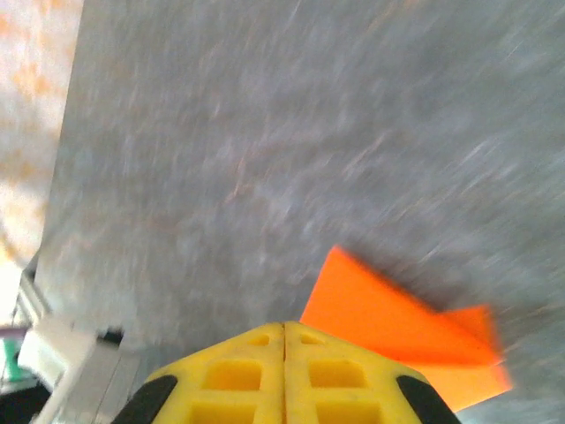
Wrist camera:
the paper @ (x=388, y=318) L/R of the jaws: right
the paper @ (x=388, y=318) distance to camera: 136 millimeters
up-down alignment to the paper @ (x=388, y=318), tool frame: 26 millimeters down
